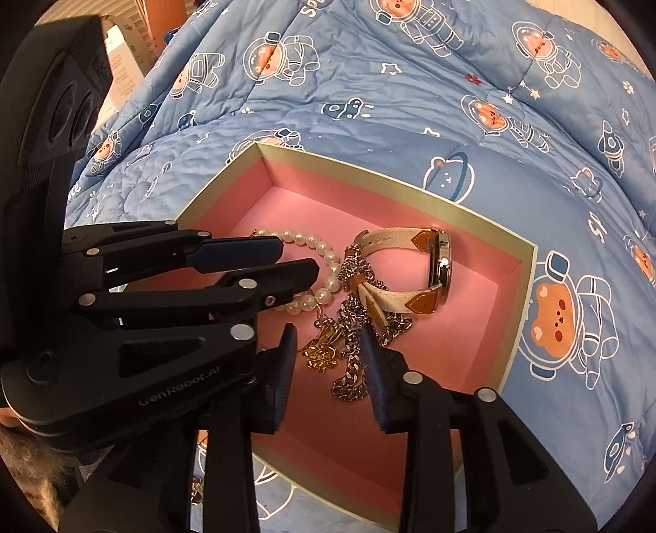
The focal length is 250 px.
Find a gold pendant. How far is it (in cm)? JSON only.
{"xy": [322, 358], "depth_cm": 13.4}
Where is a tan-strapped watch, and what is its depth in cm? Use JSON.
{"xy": [363, 289], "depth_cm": 12.1}
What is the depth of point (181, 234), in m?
0.11
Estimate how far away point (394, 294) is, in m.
0.12
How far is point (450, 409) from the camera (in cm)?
6.4
